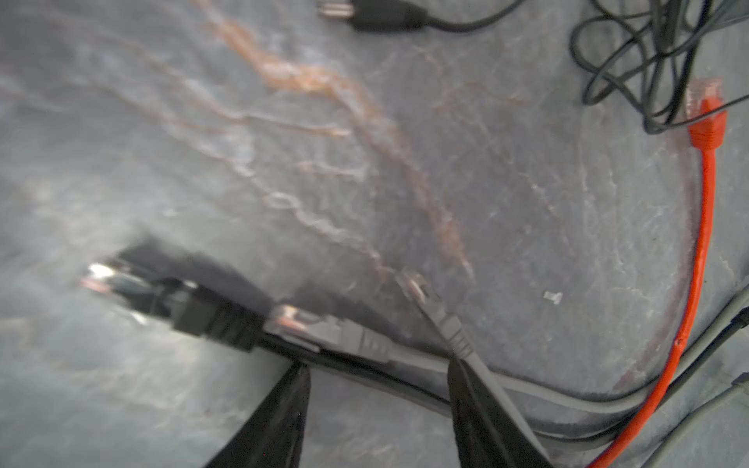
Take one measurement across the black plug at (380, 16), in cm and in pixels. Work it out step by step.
Physical size ≈ 3.5 cm
Edge pixels: (324, 16), (428, 16)
Size in the image = 428 − 324 = 104 px
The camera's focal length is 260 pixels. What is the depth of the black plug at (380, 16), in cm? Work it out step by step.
Distance from the camera = focal length × physical size ÷ size in the image = 260 × 3.5 ÷ 104 = 8.8 cm
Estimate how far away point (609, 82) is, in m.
0.126
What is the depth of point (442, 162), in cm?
10.3
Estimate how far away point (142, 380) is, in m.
0.078
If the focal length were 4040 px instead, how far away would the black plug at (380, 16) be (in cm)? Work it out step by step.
Distance from the camera = focal length × physical size ÷ size in the image = 4040 × 3.5 ÷ 104 = 136.0 cm
